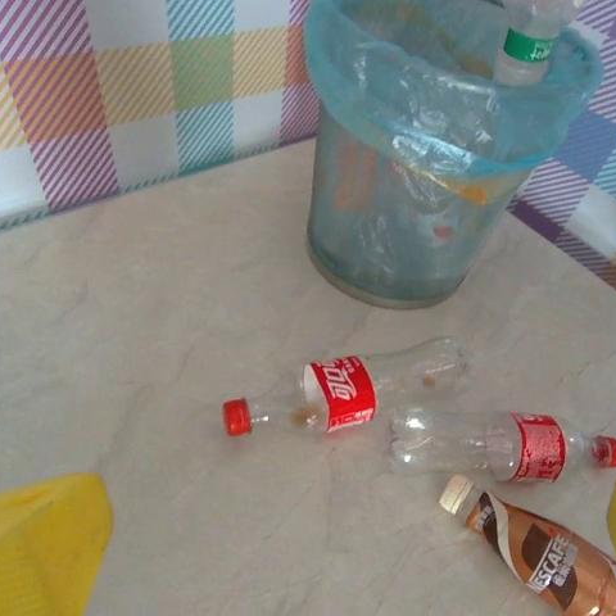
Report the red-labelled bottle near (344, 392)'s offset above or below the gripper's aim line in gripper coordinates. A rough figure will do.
19 cm down
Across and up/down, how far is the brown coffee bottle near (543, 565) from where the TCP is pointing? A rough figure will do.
14 cm right, then 27 cm down
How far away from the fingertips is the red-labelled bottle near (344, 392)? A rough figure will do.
about 35 cm
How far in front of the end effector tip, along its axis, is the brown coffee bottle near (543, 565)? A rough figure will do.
about 19 cm
